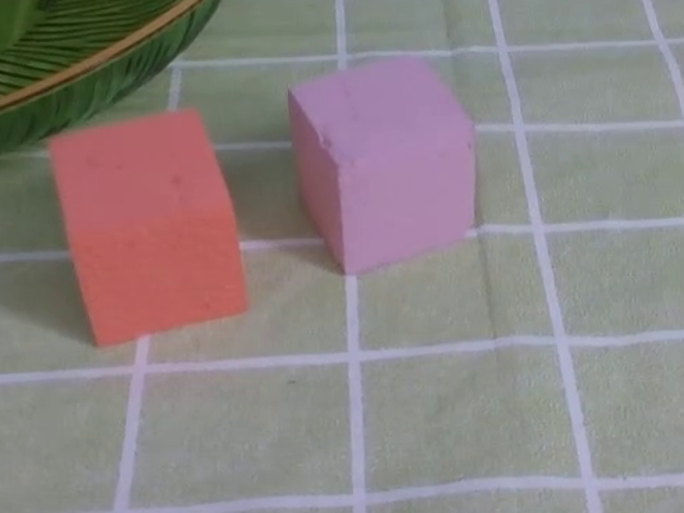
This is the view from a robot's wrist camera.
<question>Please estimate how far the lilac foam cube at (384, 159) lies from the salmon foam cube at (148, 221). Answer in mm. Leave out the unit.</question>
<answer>55</answer>
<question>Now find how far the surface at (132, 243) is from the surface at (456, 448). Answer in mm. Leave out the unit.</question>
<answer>82</answer>
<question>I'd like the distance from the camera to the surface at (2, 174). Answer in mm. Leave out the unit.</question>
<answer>342</answer>
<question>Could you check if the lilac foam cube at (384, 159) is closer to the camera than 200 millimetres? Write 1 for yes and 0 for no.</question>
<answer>0</answer>
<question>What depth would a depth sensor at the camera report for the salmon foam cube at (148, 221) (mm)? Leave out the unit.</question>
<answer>274</answer>
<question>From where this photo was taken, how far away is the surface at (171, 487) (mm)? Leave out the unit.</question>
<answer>266</answer>
